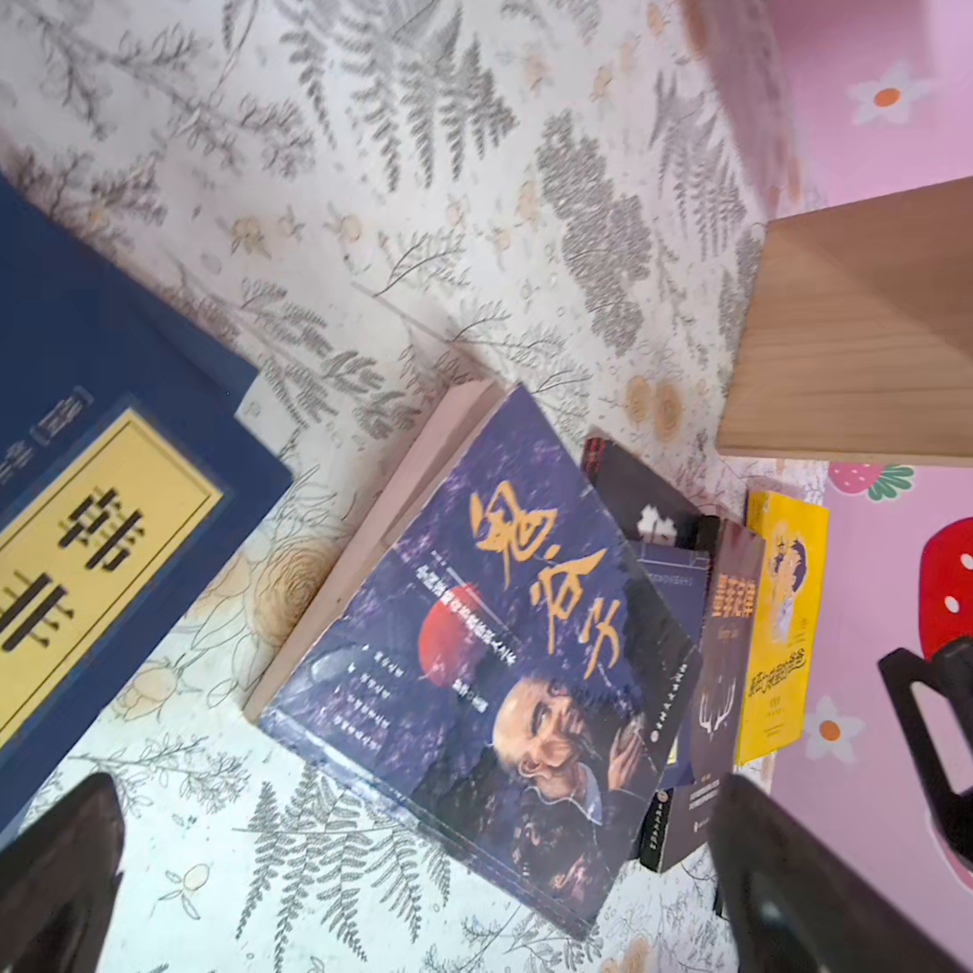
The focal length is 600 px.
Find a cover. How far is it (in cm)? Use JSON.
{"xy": [493, 691], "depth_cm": 23.6}
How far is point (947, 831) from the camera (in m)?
0.245
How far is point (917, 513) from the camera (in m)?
0.633
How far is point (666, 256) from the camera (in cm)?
38.3
